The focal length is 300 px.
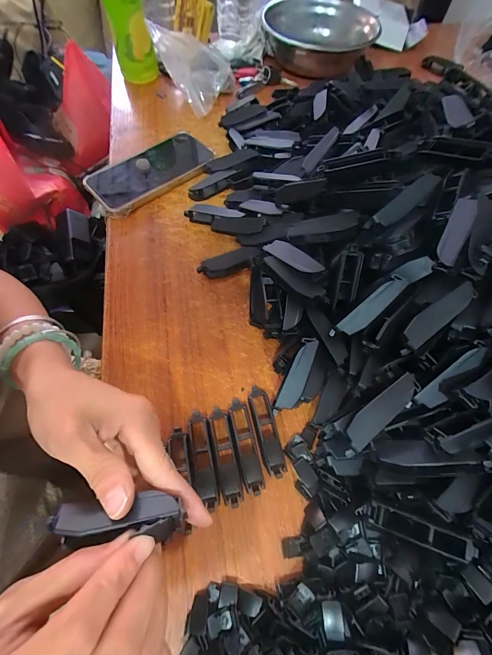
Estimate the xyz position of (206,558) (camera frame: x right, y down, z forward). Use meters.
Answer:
(-0.029, 0.172, 0.222)

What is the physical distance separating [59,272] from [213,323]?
1.633ft

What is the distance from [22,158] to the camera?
0.680 m

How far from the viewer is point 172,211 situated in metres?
0.379

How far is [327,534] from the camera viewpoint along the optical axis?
0.712ft

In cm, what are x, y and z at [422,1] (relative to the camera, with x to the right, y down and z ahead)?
(41.8, -77.4, 70.7)

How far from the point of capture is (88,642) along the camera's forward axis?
0.111m

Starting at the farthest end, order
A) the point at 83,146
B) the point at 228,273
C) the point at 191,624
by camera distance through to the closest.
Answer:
the point at 83,146, the point at 228,273, the point at 191,624

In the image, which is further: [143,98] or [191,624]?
[143,98]

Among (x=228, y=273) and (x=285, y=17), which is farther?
(x=285, y=17)

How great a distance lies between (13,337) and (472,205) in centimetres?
38.9

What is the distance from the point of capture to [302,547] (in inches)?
8.81

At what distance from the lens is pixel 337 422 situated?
232 mm

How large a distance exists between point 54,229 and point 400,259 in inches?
29.60

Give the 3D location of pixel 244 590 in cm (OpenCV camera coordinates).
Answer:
(-0.1, 18.7, 21.2)

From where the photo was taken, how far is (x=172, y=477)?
0.172 metres

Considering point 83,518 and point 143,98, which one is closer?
point 83,518

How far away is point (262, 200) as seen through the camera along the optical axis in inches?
14.01

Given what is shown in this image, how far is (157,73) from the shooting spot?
1.665 feet

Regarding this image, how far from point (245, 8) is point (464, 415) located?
27.12 inches

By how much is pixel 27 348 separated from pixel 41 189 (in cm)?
56.8

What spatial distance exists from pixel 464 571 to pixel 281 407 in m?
0.161

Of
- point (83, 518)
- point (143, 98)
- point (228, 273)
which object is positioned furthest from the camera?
point (143, 98)
